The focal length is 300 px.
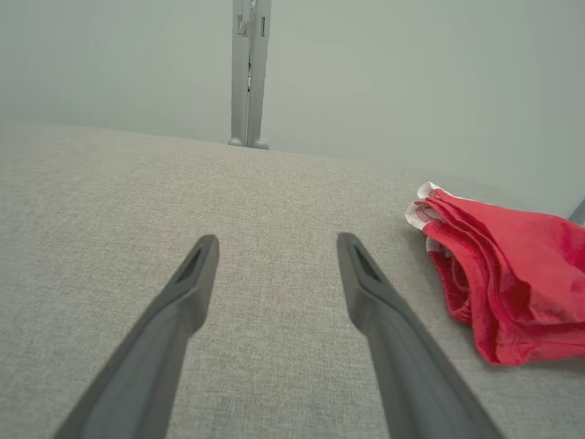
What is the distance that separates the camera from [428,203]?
26.1 centimetres

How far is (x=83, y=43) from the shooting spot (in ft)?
1.904

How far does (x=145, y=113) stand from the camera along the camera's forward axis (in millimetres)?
675

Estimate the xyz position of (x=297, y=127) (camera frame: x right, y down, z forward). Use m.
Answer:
(0.012, -0.226, 0.735)

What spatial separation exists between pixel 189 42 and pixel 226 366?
2.151ft

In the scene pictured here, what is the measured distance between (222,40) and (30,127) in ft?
1.339

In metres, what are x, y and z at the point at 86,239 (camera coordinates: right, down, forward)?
(-0.157, 0.016, 0.214)

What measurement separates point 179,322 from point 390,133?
76.9 cm

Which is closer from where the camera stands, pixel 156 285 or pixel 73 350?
pixel 73 350

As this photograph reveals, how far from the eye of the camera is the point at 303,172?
36.6 cm

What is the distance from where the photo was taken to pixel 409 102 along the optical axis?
712 millimetres

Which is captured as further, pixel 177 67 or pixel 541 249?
pixel 177 67

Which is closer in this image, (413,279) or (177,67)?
(413,279)

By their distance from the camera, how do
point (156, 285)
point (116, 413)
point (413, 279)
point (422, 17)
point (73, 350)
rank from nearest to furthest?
point (116, 413), point (73, 350), point (156, 285), point (413, 279), point (422, 17)

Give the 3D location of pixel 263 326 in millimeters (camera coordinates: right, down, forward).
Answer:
(-18, 67, 187)

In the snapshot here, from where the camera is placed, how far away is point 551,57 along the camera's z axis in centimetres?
67.2

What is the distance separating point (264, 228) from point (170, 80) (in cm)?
55.5

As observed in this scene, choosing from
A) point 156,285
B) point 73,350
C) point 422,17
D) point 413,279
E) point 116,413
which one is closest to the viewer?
point 116,413

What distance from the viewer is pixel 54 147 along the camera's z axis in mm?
318

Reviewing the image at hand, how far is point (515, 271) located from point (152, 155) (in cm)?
34.9

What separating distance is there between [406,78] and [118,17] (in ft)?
2.036

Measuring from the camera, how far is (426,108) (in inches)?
28.48

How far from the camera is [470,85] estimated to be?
697mm
